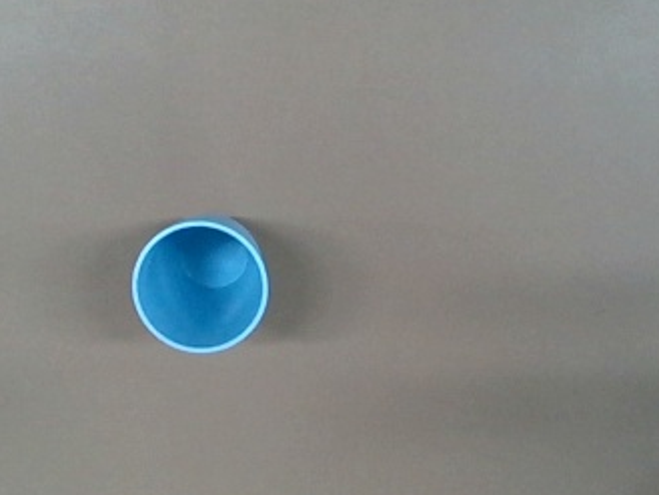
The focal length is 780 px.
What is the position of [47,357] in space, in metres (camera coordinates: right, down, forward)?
(-0.208, 0.081, 0.553)

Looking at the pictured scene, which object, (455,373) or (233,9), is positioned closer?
(233,9)

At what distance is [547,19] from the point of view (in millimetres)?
533

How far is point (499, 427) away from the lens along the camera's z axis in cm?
58.5

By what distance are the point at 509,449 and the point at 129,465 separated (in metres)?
0.286

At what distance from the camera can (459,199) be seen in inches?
21.72

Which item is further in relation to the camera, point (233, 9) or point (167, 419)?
point (167, 419)

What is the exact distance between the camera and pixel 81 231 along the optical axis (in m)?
0.538

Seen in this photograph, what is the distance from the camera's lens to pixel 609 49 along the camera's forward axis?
0.539 metres

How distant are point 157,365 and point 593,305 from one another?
31.8cm

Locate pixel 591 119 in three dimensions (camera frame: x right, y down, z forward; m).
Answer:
(0.177, -0.087, 0.547)

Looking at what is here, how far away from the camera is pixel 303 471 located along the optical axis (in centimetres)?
58.2

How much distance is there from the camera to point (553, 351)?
0.576 metres

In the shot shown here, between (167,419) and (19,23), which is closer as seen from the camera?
(19,23)

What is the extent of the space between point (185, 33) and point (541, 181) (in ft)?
0.869

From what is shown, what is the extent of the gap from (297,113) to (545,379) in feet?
0.868

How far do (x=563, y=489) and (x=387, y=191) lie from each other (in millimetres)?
265

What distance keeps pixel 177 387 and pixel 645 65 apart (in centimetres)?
39.6

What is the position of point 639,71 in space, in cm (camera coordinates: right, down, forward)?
(20.8, -11.8, 54.3)

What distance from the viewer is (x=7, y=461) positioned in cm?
56.6

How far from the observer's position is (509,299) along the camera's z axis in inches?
22.33
